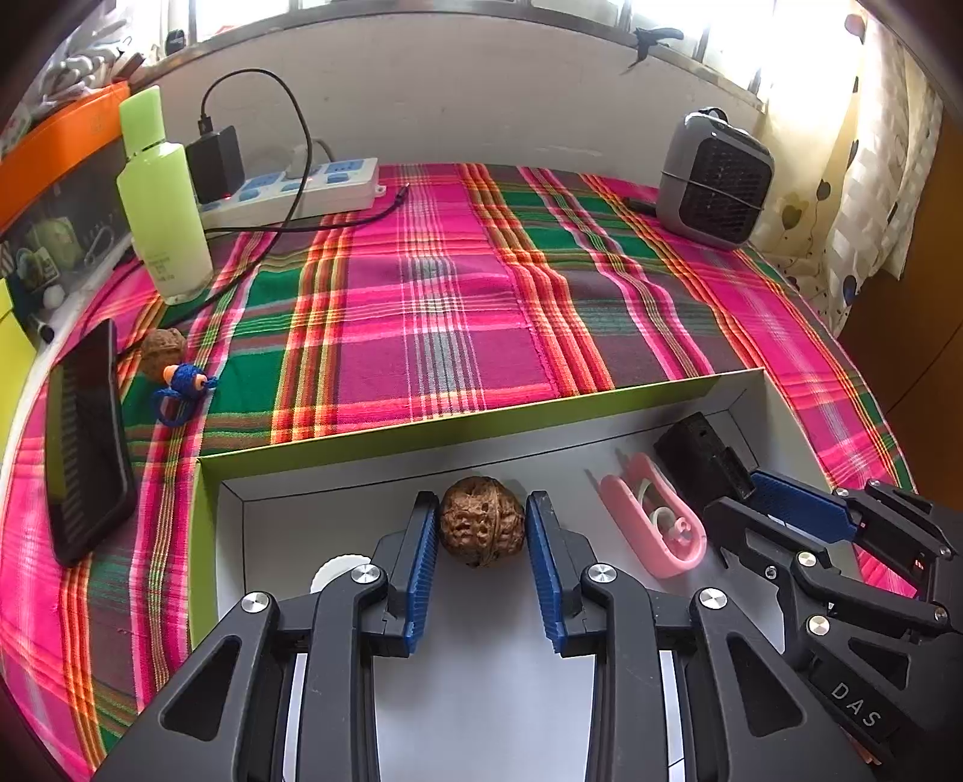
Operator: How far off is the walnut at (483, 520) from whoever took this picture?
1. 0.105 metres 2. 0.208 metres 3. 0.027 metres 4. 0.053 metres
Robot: 1
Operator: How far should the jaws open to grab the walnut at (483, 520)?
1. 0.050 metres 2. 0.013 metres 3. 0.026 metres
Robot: 3
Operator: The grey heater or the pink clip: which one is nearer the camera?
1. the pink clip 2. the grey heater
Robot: 1
